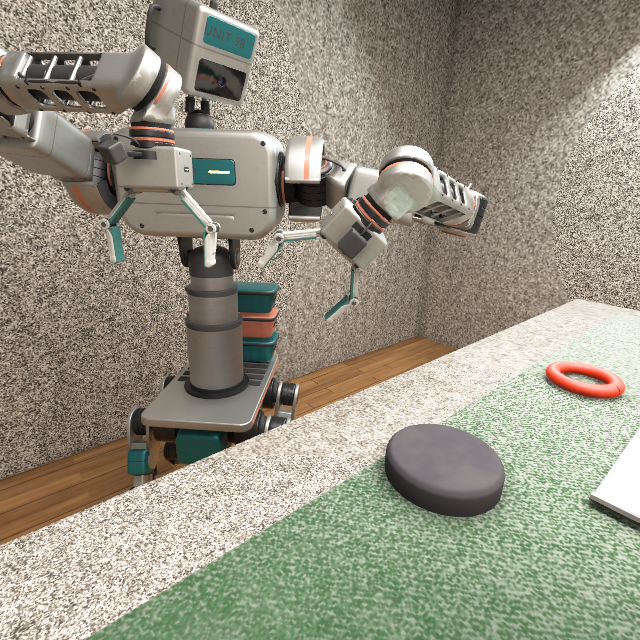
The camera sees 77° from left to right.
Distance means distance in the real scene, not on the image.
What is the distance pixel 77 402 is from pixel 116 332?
0.337 metres

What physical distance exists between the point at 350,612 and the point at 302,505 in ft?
0.468

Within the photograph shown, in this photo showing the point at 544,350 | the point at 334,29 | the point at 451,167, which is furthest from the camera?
the point at 451,167

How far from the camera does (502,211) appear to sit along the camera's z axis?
2.665 meters

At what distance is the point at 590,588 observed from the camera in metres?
0.384

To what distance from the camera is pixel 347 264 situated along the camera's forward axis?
2.597m

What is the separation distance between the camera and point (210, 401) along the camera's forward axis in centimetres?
114.7

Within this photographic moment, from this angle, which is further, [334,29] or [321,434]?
[334,29]

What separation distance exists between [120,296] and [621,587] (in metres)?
1.802

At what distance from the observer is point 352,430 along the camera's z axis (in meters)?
0.639

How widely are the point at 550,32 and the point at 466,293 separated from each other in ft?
5.301

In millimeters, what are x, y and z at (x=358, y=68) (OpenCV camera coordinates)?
(217, -1417, 2253)

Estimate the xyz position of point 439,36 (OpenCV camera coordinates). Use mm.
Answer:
(784, -1859, 2621)

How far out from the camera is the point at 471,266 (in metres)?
2.900

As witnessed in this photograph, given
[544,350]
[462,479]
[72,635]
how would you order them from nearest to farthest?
1. [72,635]
2. [462,479]
3. [544,350]

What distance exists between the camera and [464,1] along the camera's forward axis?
2606 millimetres

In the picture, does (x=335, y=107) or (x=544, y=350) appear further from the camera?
(x=335, y=107)

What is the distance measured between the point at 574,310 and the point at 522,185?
4.902 ft

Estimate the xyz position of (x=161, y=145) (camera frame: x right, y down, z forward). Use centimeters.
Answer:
(-23.2, -25.6, 58.6)

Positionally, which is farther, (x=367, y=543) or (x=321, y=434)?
(x=321, y=434)

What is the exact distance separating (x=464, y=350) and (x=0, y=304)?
5.242 ft

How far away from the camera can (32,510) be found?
57.26 inches

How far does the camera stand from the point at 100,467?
168.5 cm
